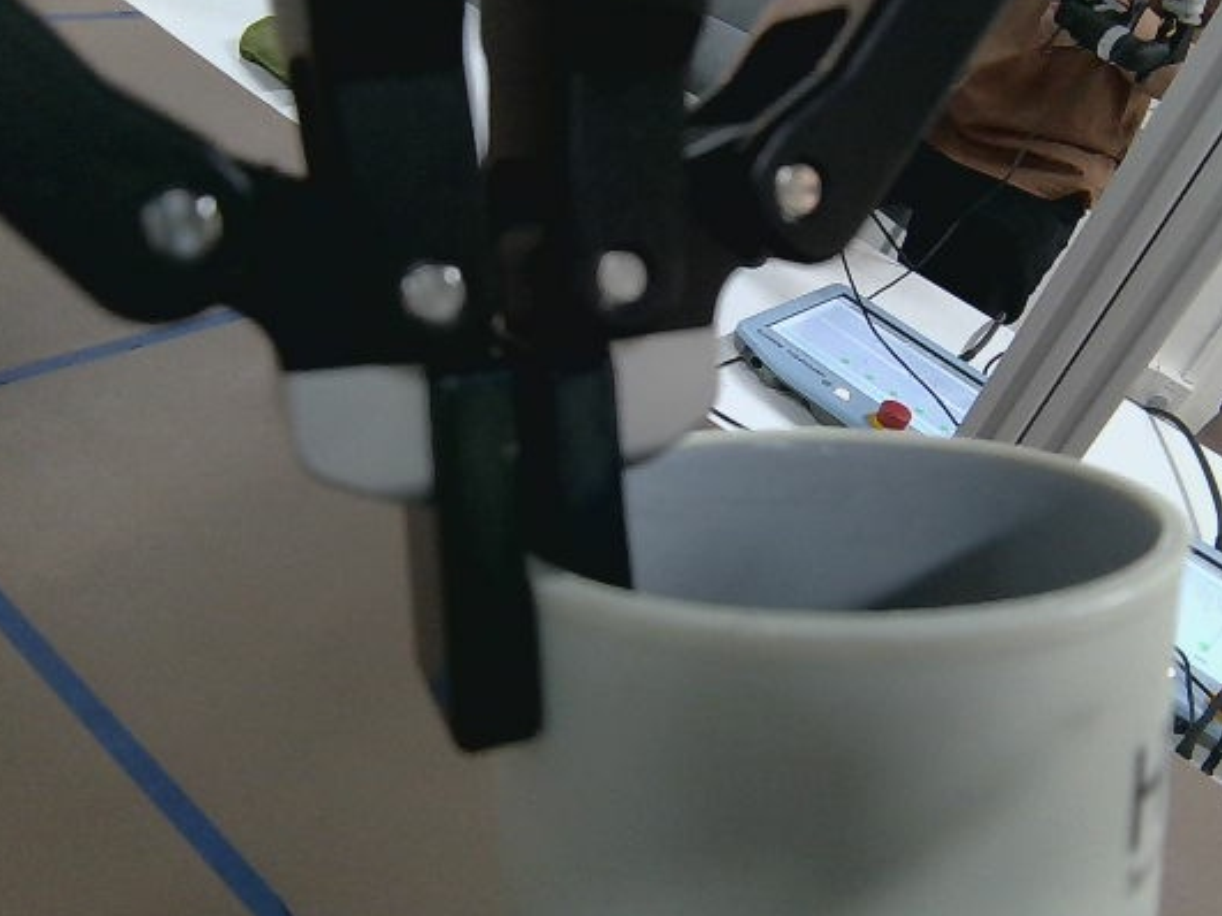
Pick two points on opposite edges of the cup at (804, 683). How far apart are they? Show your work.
Real size ≈ 6.9 cm
Endpoints: (541, 683), (1167, 683)
Apparent size = 1167 - 541 = 626 px
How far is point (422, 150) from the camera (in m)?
0.099
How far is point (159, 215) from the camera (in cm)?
9.5
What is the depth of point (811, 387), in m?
0.943
